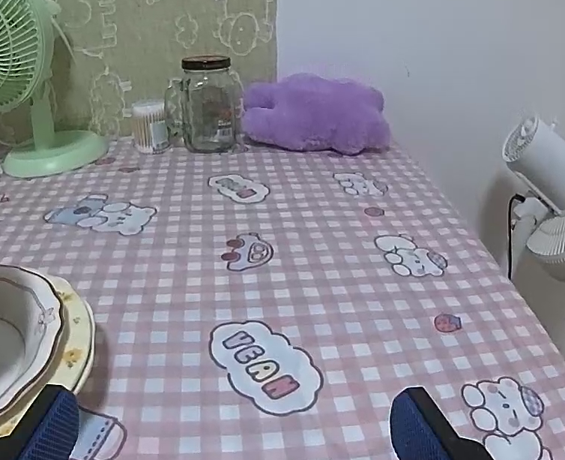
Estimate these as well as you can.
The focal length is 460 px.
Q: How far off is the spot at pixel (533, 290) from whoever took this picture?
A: 1.029 meters.
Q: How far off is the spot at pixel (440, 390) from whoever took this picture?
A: 0.289 meters.
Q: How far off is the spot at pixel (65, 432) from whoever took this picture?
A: 0.097 meters.
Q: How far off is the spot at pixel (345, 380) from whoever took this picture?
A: 0.298 meters.
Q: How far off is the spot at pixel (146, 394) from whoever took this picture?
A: 0.276 meters.
